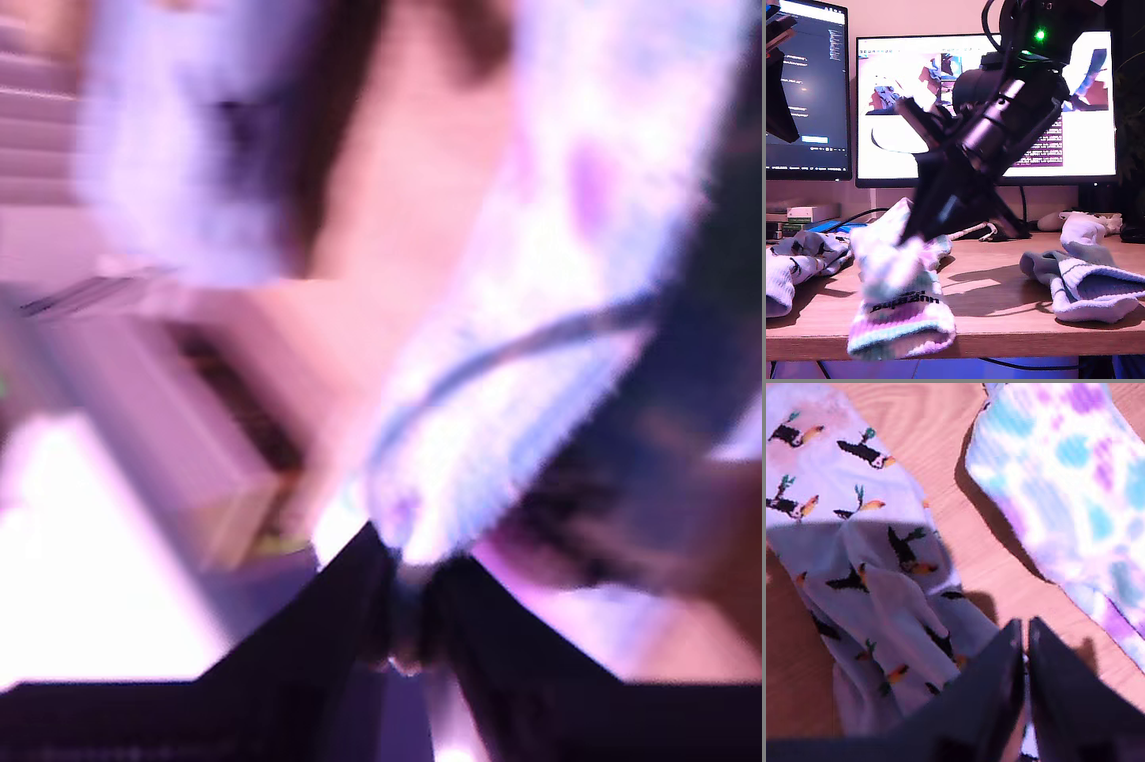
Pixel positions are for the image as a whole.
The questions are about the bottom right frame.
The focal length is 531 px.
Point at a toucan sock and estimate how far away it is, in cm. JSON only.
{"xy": [846, 547], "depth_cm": 24.4}
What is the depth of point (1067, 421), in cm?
26.9
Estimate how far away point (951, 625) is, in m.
0.258
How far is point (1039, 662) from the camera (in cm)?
10.7
